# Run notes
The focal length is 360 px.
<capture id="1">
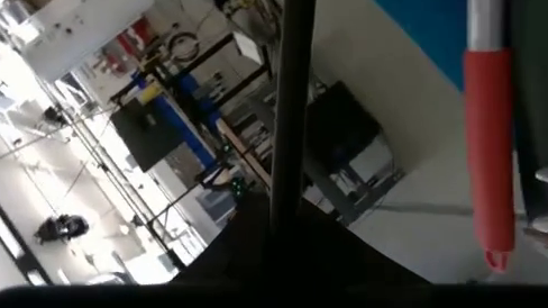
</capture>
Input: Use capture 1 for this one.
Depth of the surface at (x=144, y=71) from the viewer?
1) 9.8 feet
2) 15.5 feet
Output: 1)
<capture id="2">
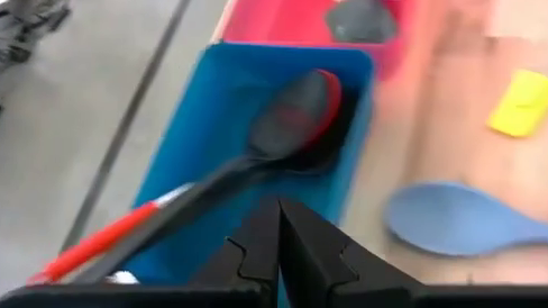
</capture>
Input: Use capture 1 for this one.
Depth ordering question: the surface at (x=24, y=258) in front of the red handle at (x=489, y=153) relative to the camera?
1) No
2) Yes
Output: 1)
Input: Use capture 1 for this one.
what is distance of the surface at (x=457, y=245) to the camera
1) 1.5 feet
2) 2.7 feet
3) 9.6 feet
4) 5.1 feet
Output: 3)
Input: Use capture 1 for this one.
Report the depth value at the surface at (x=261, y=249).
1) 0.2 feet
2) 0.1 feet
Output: 1)
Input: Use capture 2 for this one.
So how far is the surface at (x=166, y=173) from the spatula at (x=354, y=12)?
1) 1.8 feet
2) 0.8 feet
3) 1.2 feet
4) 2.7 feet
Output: 2)
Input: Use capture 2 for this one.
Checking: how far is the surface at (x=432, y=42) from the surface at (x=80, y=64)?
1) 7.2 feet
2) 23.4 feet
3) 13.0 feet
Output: 1)
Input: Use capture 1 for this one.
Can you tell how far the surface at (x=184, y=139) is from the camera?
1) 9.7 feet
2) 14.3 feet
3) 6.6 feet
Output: 1)
